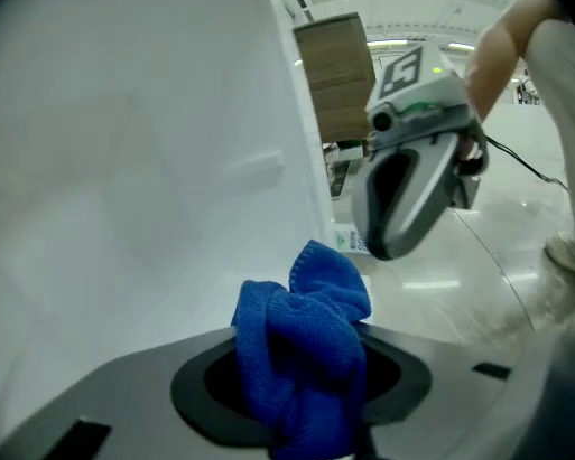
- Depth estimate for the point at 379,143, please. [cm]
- Approximately 14.0 cm.
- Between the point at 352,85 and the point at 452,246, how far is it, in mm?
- My estimate is 699 mm.
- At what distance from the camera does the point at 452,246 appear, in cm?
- Maybe 25.4 cm.
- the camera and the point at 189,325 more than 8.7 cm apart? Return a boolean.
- true
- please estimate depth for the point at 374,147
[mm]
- It's 146 mm away.
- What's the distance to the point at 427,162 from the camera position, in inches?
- It's about 3.5 in away.
